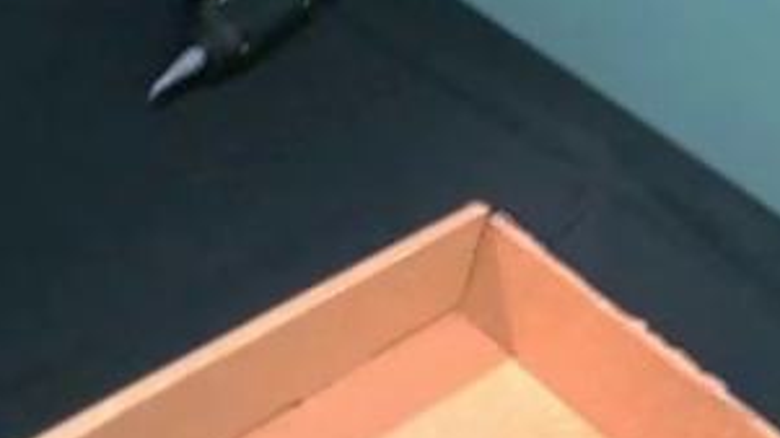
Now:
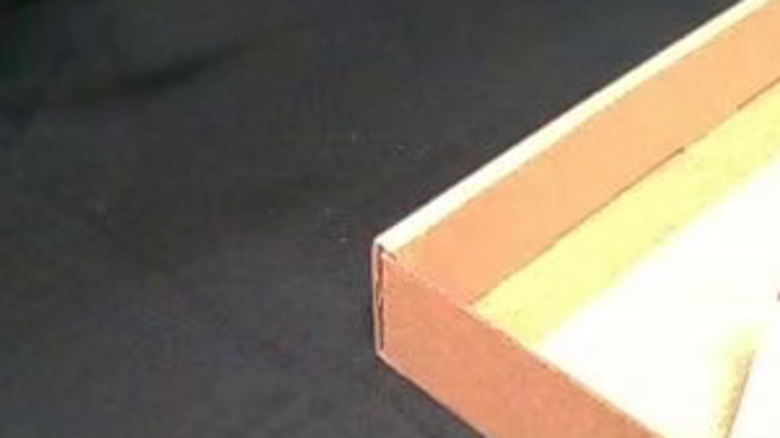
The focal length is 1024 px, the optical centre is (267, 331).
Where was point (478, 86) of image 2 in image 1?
[110, 276]
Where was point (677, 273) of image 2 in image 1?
out of view
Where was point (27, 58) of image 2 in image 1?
out of view
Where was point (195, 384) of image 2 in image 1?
out of view
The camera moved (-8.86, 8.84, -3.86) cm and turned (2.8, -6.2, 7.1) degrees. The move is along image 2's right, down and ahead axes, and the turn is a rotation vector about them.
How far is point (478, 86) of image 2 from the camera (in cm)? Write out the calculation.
Match in image 1: (110, 276)
Lens distortion: small
With the camera's turn undone = (110, 276) rotated by (-2.8, 6.2, -7.1) degrees = (219, 339)
Parallax in x = 219 − 478 = -259 px
Pixels from centre = 219 − 267 = -48 px
Depth = (focal length × move right − pixels from centre × move ahead) / parallax = (1024 × (-8.86) − (-48) × (-3.86)) / (-259) = (-9072.64 − 185.28) / (-259) = -9257.92 / (-259) = 35.7 cm
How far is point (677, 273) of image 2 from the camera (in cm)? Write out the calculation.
Match in image 1: out of view, so can't triangulate
Depth by eye ≈ 28.4 cm
